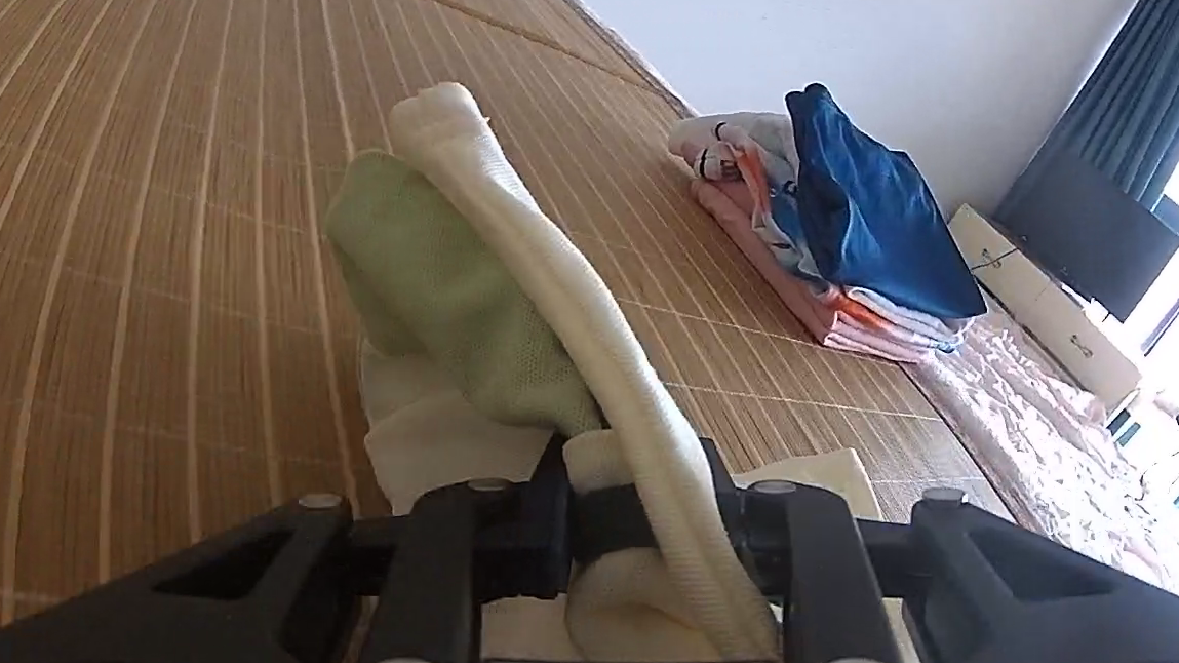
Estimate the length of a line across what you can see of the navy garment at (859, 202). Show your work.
True span ≈ 19.6 cm
Opposite edges: (803, 90), (914, 309)
Span in pixels = √((914 - 803)² + (309 - 90)²) = 246 px
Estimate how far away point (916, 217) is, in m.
0.65
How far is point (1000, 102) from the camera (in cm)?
279.1
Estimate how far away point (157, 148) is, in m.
0.31
